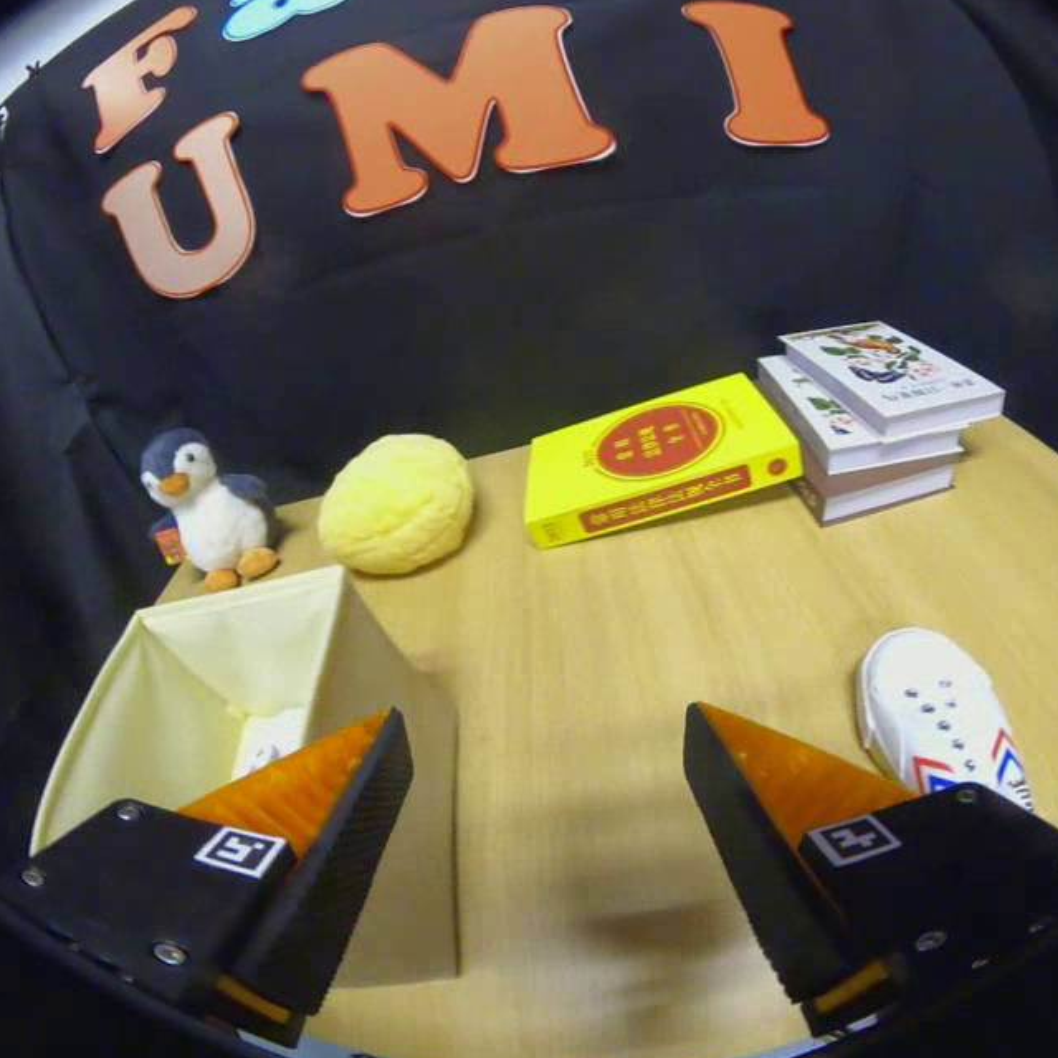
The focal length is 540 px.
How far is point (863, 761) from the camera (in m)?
0.243
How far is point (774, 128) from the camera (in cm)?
50.5
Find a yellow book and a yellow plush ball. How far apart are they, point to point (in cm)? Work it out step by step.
Yellow book: at (688, 448), depth ≈ 49.0 cm
Yellow plush ball: at (394, 514), depth ≈ 49.0 cm
Offset in the image plane ≈ 28.2 cm
Depth offset = 49.0 - 49.0 = 0.0 cm
Total distance = √(offset in the image plane² + depth offset²) = √(28.2² + 0.0²) = 28.2 cm
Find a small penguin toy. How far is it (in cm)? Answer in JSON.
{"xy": [225, 523], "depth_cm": 59.5}
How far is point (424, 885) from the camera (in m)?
0.206
